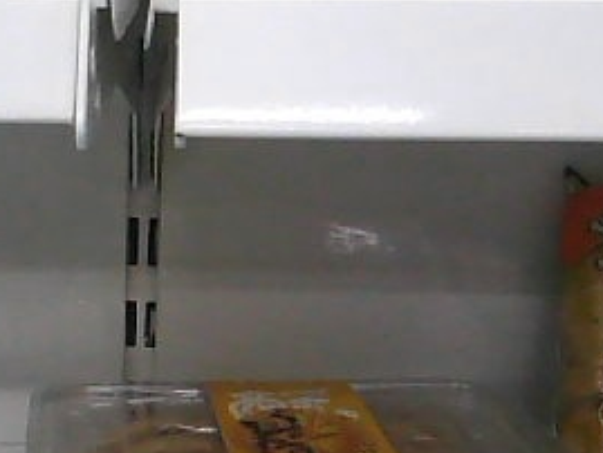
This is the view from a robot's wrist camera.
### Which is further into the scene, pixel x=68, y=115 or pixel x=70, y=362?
pixel x=70, y=362

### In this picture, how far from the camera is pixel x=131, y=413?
20.8 inches

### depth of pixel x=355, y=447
19.3 inches

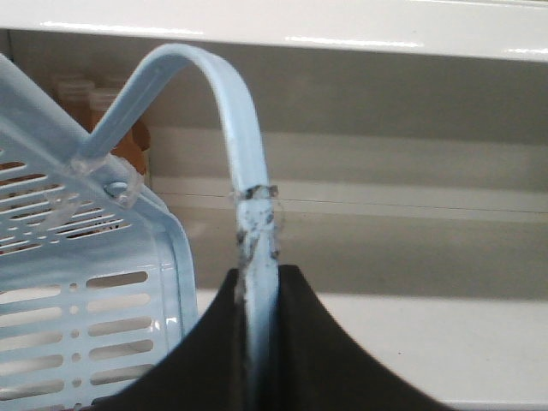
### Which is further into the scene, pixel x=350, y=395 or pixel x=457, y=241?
pixel x=457, y=241

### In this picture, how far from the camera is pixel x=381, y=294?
19.0 inches

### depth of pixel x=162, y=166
24.6 inches

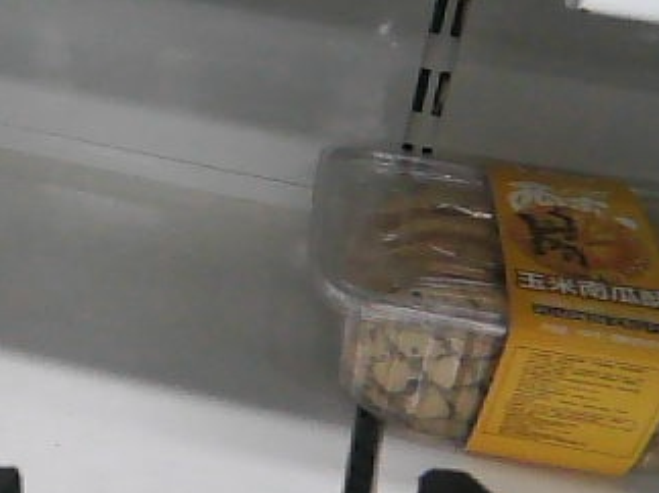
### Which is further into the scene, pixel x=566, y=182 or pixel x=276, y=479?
pixel x=566, y=182

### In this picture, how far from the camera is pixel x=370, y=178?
21.1 inches

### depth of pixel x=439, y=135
24.9 inches

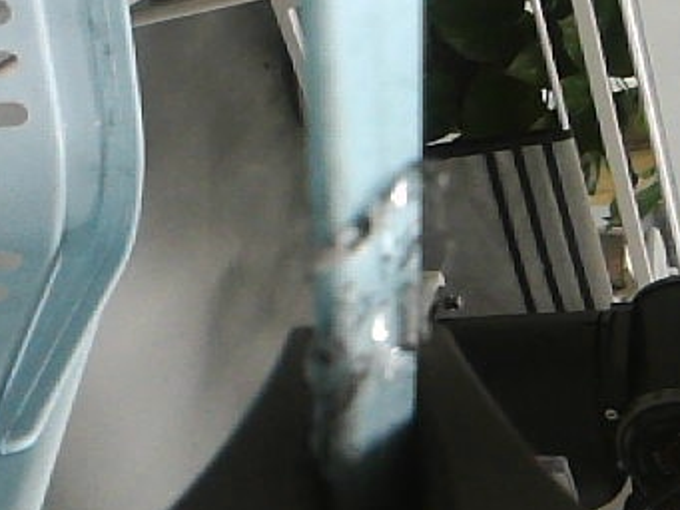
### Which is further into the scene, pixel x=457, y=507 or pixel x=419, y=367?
pixel x=419, y=367

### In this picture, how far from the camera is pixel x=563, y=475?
18.8 inches

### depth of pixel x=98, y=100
11.7 inches

